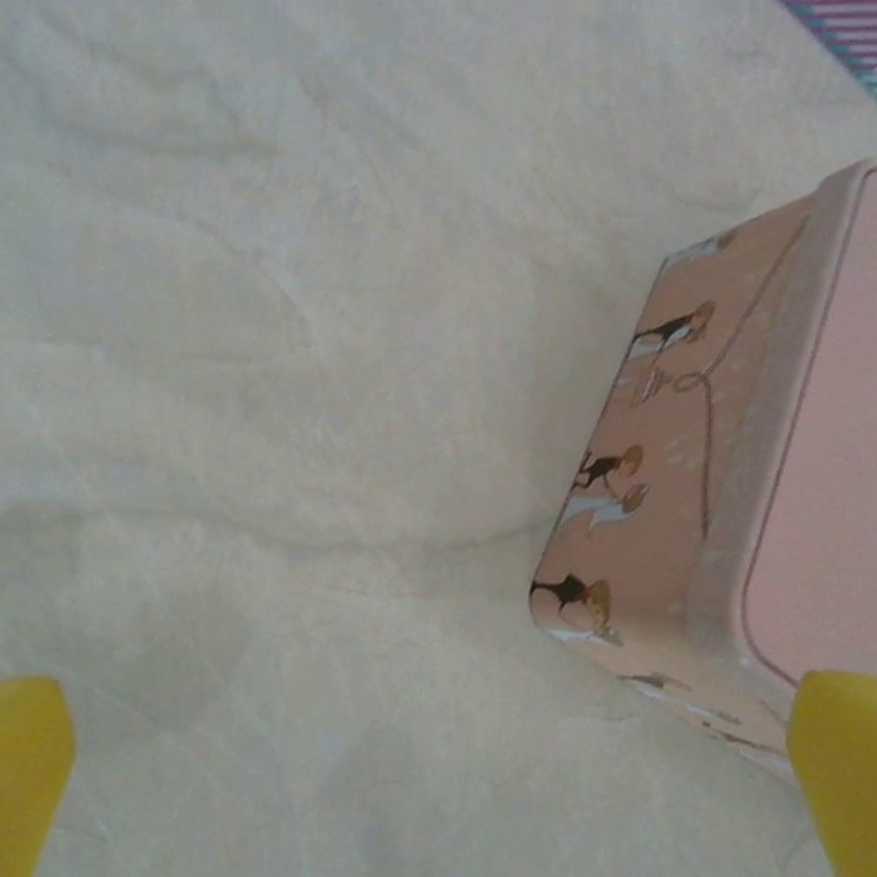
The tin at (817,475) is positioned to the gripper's right.
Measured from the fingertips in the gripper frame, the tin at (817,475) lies 109 mm right, 23 mm down and 104 mm forward.
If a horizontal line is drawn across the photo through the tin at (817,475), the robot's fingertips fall below it.
